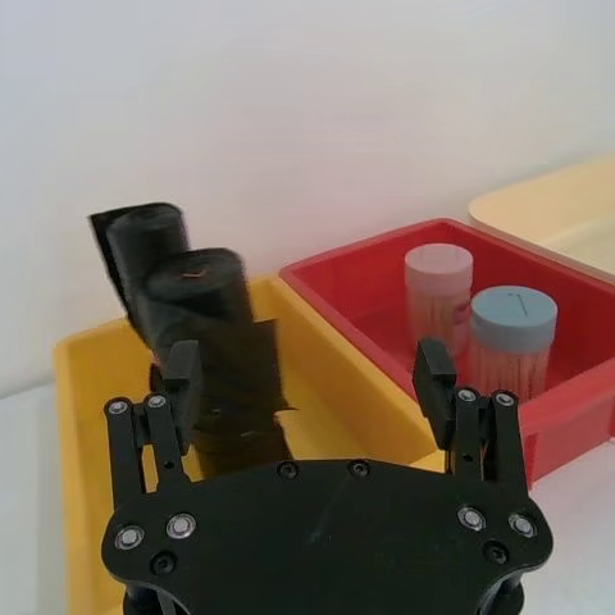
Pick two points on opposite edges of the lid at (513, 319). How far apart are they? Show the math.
True span ≈ 4.8 cm
Endpoints: (472, 319), (555, 319)
Apparent span = 555 - 472 = 83 px
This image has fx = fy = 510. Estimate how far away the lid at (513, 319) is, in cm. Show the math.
Distance = focal length * true span / apparent span = 510 * 4.8 / 83 = 29.5 cm
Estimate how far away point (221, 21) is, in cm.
38.8
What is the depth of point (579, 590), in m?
0.253
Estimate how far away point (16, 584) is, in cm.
28.2
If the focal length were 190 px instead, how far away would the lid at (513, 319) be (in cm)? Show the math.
Distance = focal length * true span / apparent span = 190 * 4.8 / 83 = 11.0 cm
